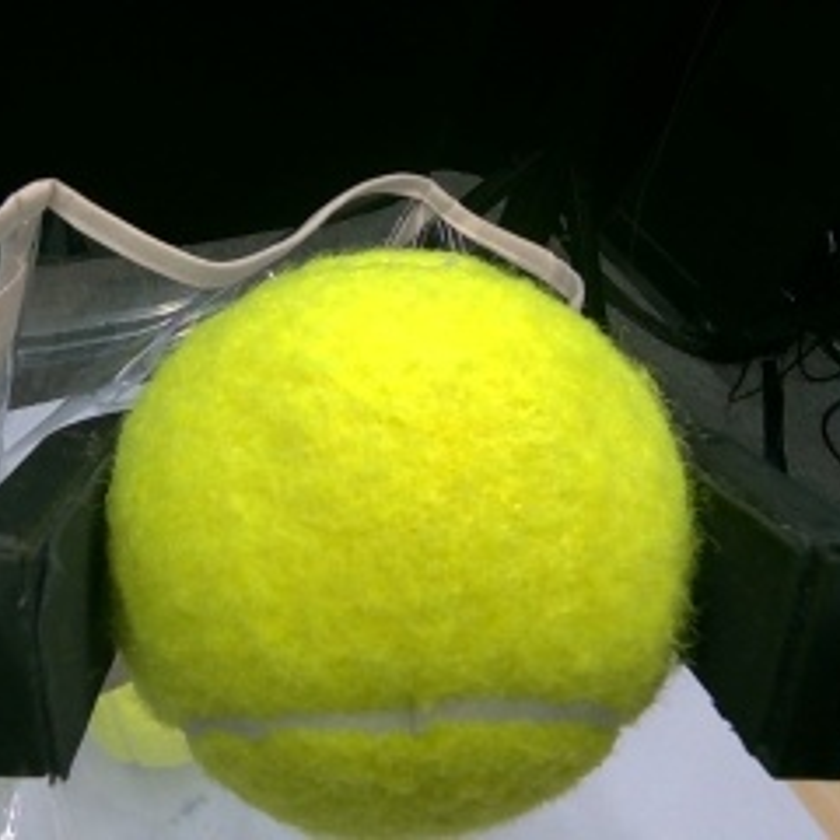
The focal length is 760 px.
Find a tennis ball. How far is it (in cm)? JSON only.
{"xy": [404, 516], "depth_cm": 6.7}
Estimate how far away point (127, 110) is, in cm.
118.1
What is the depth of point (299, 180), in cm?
140.0
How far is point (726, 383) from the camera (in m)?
1.53
